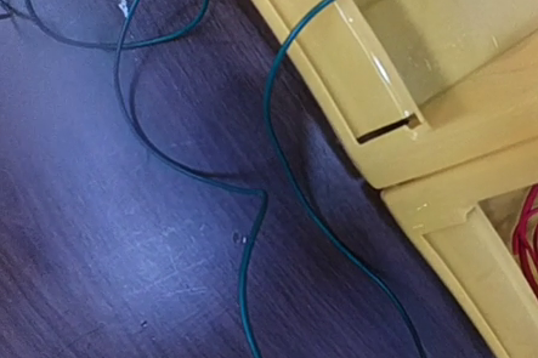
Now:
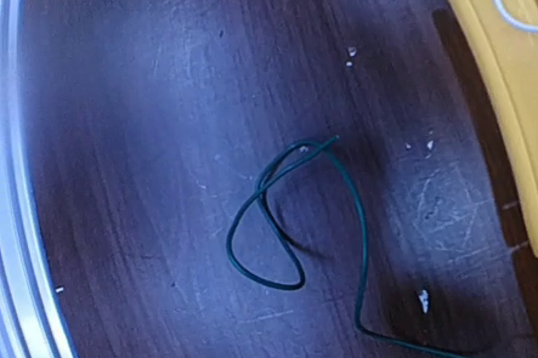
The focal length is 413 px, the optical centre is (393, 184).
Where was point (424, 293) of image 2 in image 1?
[122, 0]
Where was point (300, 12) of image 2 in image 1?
out of view
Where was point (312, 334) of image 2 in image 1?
[40, 86]
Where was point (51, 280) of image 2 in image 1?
out of view
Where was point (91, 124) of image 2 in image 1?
out of view
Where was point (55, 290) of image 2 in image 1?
out of view
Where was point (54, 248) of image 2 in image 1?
out of view
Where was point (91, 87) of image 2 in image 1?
out of view
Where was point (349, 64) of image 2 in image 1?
out of view
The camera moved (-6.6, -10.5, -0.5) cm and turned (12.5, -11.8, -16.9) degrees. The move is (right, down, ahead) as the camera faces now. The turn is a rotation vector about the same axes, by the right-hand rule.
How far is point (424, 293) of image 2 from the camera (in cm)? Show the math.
Match in image 1: (122, 0)
Lens distortion: too large to triangulate
Depth ≈ 15.7 cm
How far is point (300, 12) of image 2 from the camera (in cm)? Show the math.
Match in image 1: out of view, so can't triangulate
Depth ≈ 16.2 cm
